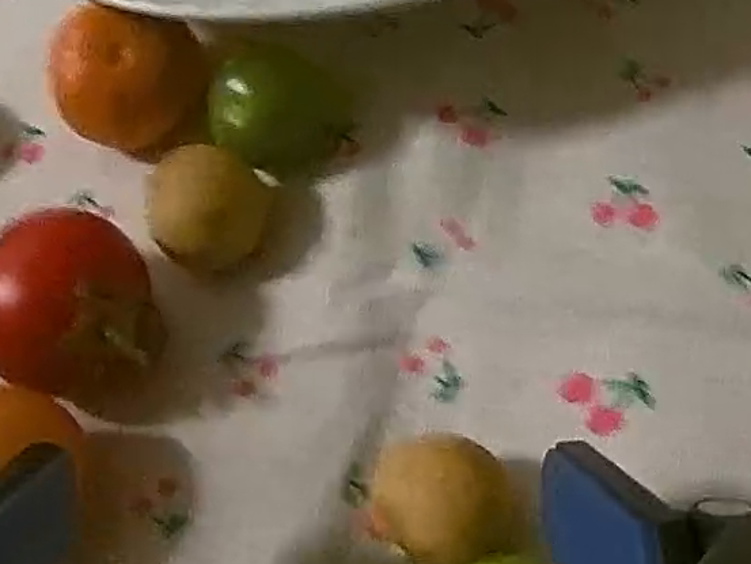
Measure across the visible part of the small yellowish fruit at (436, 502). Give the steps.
Real size ≈ 2.6 cm
Endpoints: (370, 524), (511, 478)
Size in pixels = √((511 − 370)² + (524 − 478)²) = 148 px
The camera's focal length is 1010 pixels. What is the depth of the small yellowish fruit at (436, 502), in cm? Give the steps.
Depth = focal length × real size ÷ size in pixels = 1010 × 2.6 ÷ 148 = 17.7 cm
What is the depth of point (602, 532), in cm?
10.8
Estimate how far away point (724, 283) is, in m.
0.192
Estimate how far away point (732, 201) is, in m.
0.202
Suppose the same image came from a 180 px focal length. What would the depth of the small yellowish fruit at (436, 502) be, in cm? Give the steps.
Depth = focal length × real size ÷ size in pixels = 180 × 2.6 ÷ 148 = 3.2 cm
